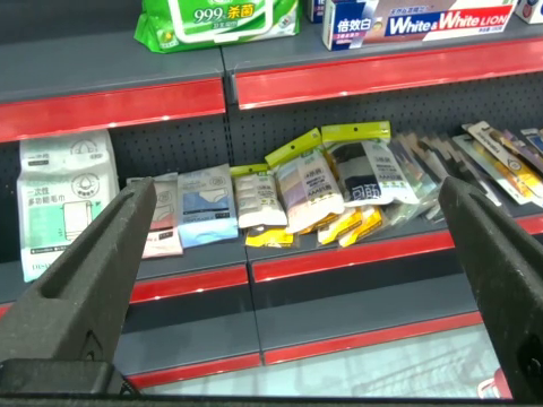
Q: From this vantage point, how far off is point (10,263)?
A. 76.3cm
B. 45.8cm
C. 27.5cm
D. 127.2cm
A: A
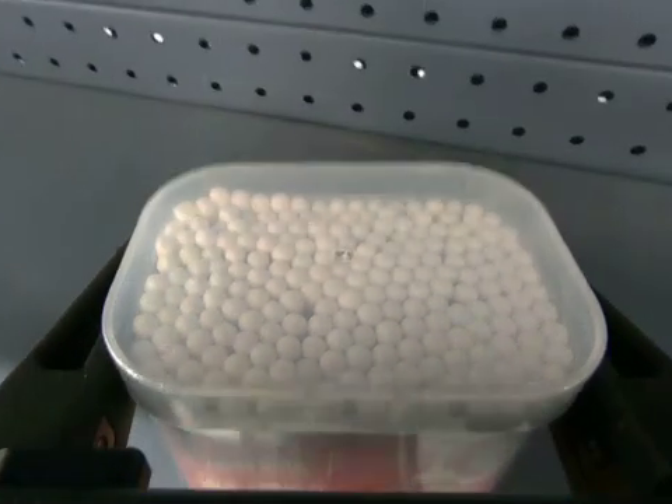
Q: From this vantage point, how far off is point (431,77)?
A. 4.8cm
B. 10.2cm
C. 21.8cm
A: C
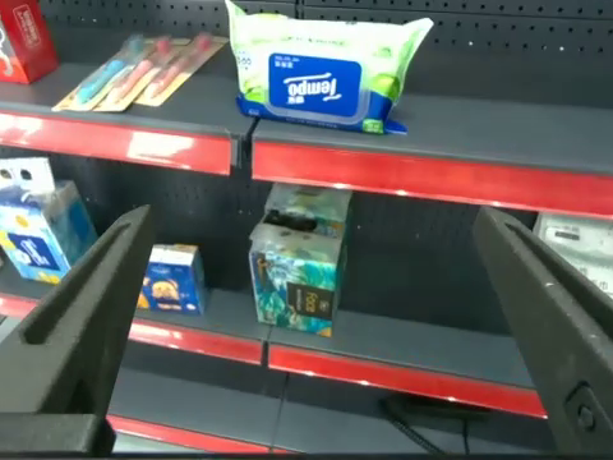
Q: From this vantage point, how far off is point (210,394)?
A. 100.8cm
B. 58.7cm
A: A
